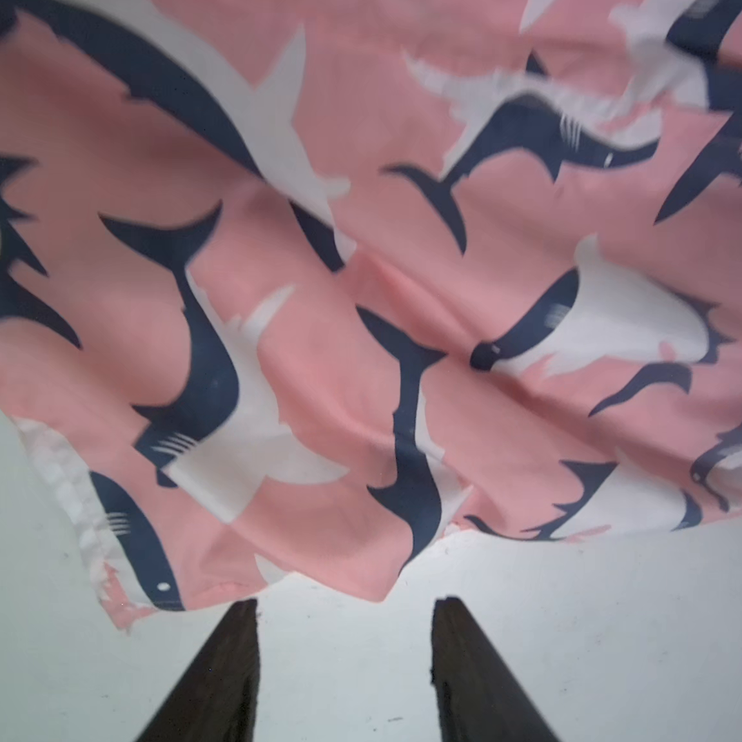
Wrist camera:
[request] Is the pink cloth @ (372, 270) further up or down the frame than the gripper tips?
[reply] up
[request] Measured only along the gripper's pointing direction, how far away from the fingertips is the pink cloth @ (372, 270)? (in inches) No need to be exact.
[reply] 5 in
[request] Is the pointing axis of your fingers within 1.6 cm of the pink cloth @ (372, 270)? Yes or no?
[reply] no
